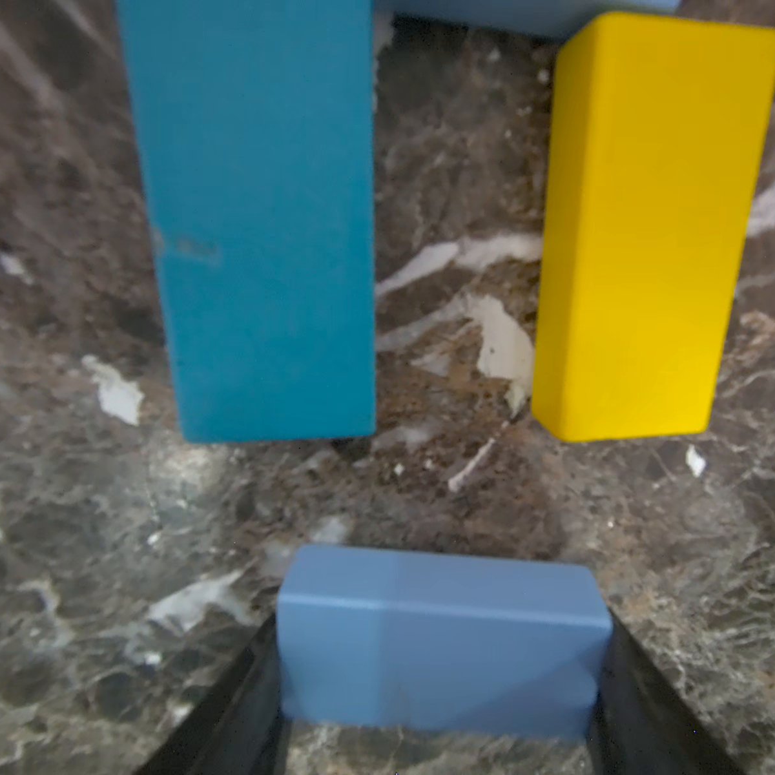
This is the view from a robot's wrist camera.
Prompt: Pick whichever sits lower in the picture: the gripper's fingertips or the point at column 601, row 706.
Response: the point at column 601, row 706

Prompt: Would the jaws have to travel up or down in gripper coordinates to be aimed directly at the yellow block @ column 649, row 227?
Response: up

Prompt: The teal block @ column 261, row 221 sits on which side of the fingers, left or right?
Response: left

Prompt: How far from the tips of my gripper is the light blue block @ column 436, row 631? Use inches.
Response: 0.7 in

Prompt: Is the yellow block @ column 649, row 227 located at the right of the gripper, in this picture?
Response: yes

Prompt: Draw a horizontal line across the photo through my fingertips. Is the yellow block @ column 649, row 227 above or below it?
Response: above

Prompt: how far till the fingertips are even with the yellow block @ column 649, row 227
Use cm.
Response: 1.1 cm

